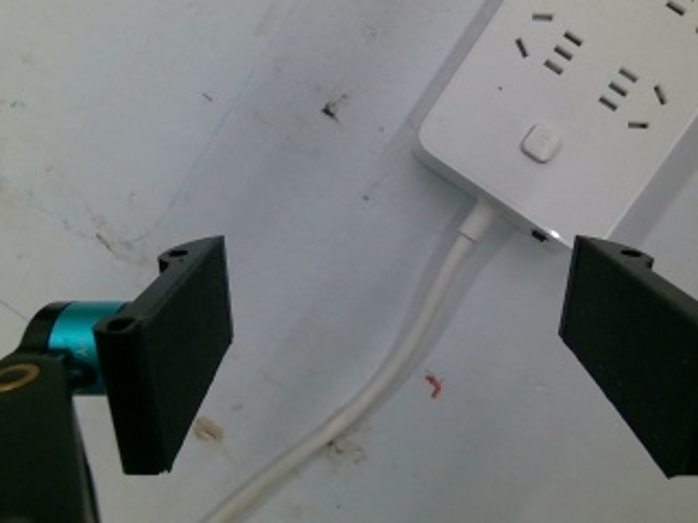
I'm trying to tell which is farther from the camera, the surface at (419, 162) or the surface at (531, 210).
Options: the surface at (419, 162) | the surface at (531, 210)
the surface at (419, 162)
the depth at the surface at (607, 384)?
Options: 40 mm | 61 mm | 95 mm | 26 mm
95 mm
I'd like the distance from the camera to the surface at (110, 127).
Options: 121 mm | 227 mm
227 mm
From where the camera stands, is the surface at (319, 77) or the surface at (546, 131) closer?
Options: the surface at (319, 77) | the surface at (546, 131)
the surface at (546, 131)
